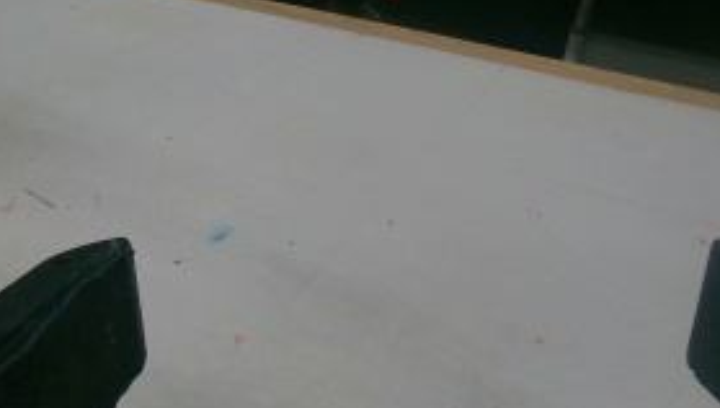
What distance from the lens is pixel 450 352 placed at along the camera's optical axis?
0.186m

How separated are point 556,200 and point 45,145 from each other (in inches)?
10.04

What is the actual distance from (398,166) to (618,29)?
1.464 meters

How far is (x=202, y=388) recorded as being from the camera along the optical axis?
16.8cm

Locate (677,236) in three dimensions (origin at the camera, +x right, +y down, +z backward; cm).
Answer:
(14.5, 1.5, -25.2)

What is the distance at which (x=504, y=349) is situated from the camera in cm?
18.8

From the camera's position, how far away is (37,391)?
6.0 centimetres

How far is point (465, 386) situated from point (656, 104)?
30.2cm

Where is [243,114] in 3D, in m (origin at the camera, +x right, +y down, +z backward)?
(-0.067, -0.051, -0.329)

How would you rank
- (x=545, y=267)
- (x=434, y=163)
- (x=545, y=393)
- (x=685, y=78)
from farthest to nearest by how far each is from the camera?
(x=685, y=78) > (x=434, y=163) > (x=545, y=267) > (x=545, y=393)

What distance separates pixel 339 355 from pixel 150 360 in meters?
0.060

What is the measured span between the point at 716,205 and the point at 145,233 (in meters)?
0.271

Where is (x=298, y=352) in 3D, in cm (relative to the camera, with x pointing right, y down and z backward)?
(-2.0, 4.9, -18.2)

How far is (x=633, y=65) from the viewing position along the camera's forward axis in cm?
153.5

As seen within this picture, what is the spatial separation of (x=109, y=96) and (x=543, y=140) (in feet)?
0.839

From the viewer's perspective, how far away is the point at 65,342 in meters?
0.065

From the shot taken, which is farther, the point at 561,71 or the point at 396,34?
the point at 396,34

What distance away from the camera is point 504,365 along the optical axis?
0.182 m

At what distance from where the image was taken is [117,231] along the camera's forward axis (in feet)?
0.757

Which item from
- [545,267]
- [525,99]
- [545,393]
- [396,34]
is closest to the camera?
[545,393]

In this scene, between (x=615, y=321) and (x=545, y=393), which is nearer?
(x=545, y=393)

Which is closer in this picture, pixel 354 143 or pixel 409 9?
pixel 354 143

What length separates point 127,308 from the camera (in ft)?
0.261
